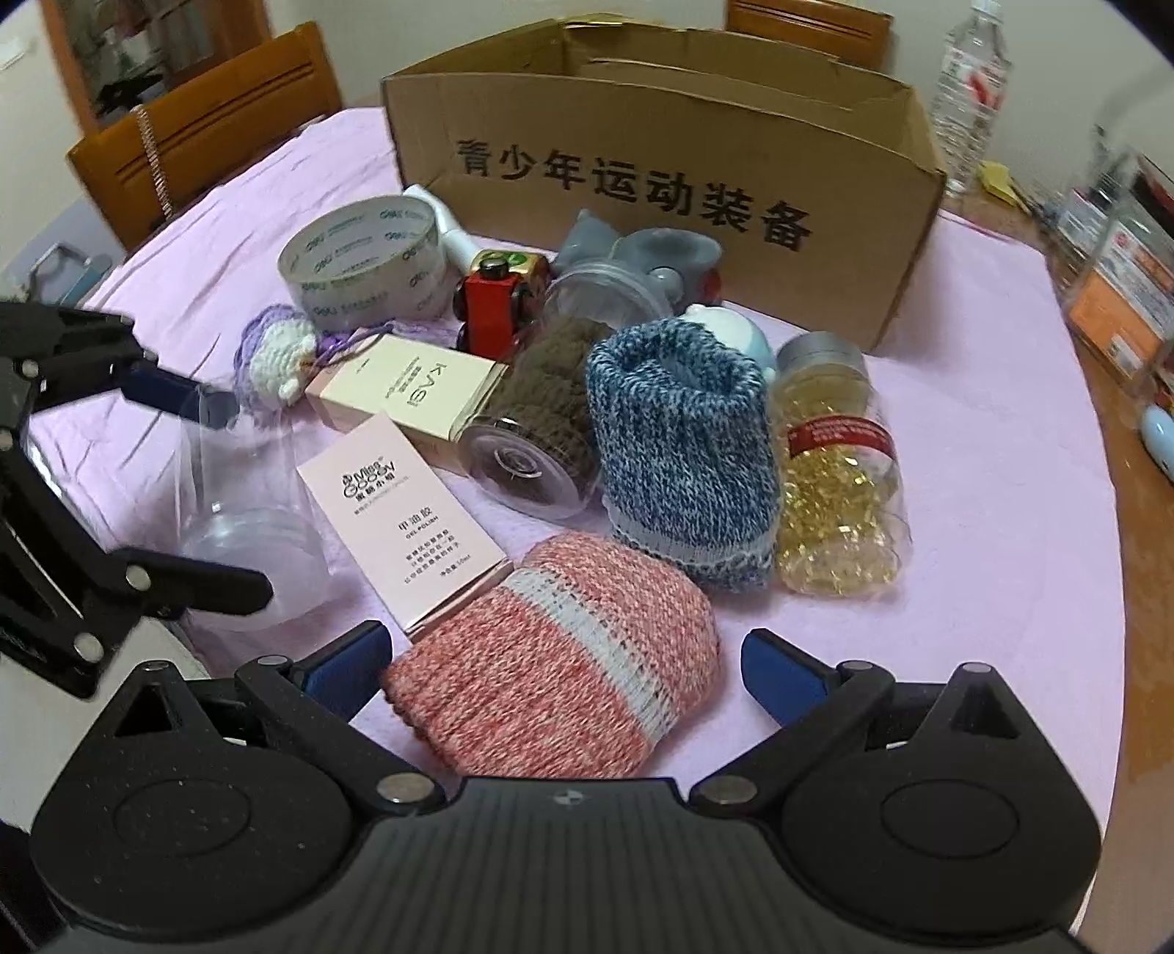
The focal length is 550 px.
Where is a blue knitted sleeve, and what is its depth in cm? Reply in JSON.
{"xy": [683, 448], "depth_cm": 13.5}
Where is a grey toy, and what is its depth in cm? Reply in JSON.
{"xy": [646, 257], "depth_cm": 21.0}
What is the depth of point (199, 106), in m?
0.44
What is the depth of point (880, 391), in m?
0.22
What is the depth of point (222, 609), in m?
0.14
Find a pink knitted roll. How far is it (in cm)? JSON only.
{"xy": [558, 661], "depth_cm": 13.7}
